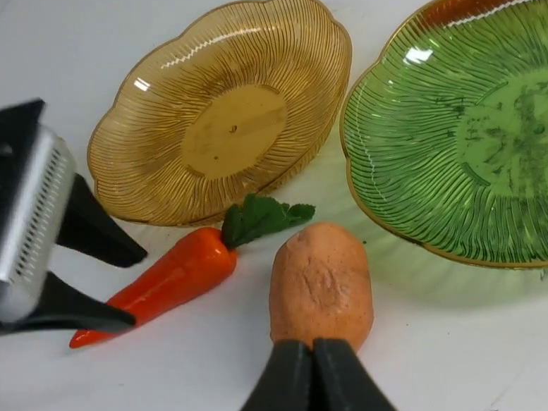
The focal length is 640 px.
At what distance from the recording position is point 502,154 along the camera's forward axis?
1.376ft

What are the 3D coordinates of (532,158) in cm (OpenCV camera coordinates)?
(16.5, -3.0, 40.8)

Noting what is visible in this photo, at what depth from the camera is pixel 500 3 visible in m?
0.466

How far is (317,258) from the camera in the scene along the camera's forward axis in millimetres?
356

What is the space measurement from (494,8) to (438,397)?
285 millimetres

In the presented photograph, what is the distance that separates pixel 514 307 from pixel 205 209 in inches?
9.47

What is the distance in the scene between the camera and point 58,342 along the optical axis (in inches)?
20.52

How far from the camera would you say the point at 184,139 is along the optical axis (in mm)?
580

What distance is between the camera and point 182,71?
0.615 m

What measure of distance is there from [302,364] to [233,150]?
44.7cm

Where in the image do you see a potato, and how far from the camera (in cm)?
(321,283), 35.1 cm

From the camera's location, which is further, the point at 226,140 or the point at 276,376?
the point at 226,140

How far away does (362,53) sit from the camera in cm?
54.3

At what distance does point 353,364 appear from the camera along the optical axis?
0.327 ft

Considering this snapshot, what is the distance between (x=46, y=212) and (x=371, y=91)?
244mm

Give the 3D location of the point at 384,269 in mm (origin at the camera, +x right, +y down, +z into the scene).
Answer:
(72, 42, 413)

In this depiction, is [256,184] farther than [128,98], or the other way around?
[128,98]
